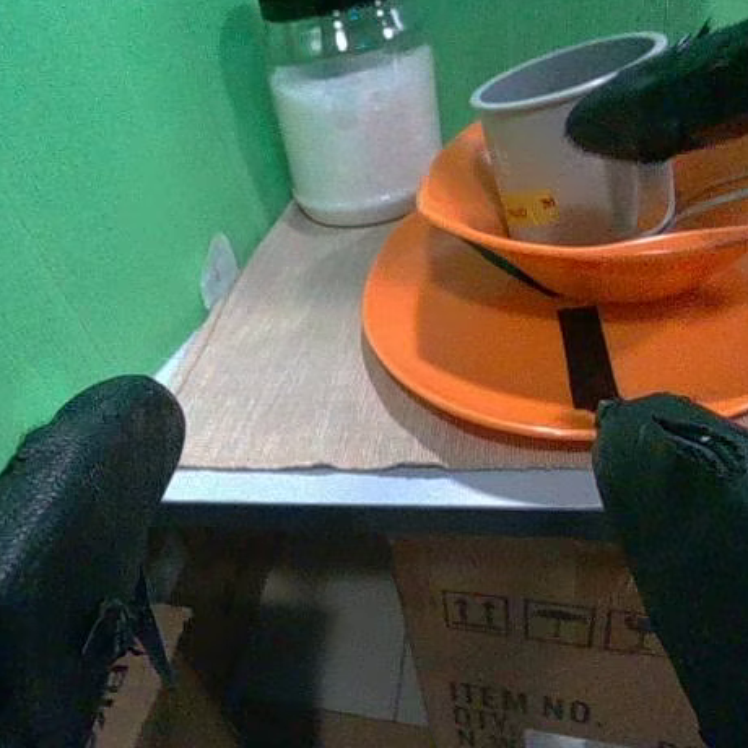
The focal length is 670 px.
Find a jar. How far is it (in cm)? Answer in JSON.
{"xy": [348, 52], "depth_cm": 39.1}
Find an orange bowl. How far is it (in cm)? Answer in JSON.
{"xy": [656, 267], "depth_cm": 24.5}
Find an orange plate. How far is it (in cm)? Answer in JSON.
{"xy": [464, 334], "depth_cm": 30.8}
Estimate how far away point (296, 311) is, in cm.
37.1
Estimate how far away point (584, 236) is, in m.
0.291
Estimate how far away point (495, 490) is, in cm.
24.0
